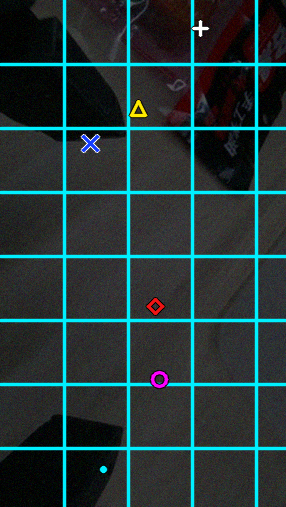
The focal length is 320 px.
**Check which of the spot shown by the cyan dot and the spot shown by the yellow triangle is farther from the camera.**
spot shown by the yellow triangle

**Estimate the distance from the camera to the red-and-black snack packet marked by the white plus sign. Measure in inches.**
6.0

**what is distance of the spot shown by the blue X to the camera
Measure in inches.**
5.4

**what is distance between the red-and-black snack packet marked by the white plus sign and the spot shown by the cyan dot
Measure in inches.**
7.2

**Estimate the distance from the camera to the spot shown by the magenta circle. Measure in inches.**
6.2

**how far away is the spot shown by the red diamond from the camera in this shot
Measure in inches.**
6.1

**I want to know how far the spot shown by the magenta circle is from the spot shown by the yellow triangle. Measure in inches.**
5.2

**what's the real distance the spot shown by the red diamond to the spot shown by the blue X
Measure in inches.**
3.2

